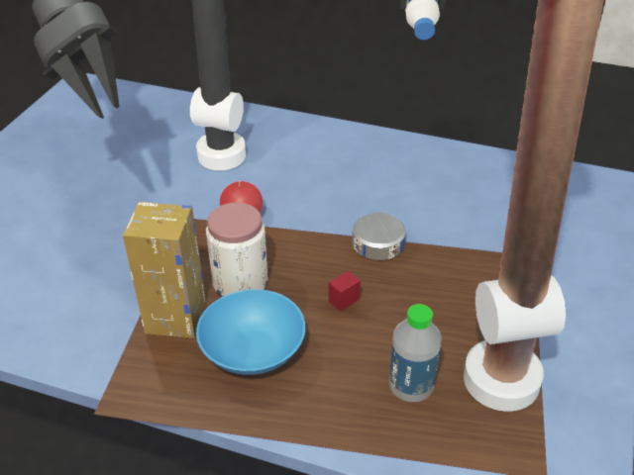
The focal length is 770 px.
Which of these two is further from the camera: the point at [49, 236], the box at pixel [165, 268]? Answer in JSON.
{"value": "point at [49, 236]"}
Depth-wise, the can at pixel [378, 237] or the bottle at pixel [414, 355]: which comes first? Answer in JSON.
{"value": "bottle"}
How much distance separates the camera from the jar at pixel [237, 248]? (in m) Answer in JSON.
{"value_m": 1.08}
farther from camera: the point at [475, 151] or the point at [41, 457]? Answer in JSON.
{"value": "point at [41, 457]"}
